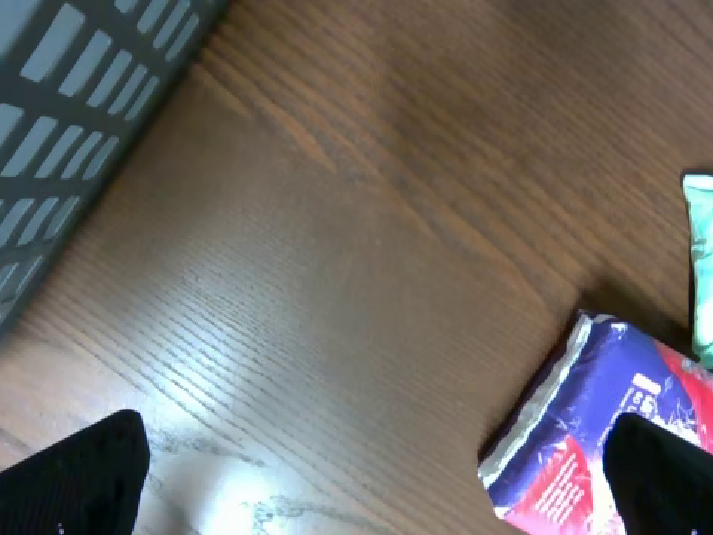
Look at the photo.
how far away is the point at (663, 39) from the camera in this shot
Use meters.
0.299
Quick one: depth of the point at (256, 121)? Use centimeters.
29.6
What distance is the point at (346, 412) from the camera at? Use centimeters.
31.4
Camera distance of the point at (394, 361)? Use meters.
0.312
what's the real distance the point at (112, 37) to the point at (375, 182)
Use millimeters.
157
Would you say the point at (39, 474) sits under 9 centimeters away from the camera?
Yes.
